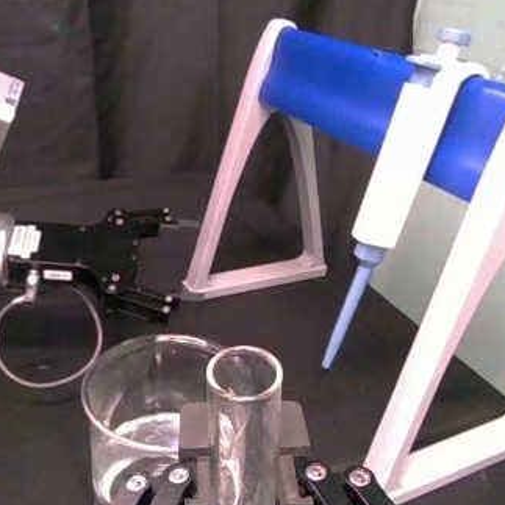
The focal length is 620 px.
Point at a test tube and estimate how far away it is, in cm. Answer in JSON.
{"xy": [243, 372], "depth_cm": 14.1}
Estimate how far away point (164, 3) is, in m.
0.86
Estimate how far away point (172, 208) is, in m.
0.85
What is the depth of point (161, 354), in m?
0.37
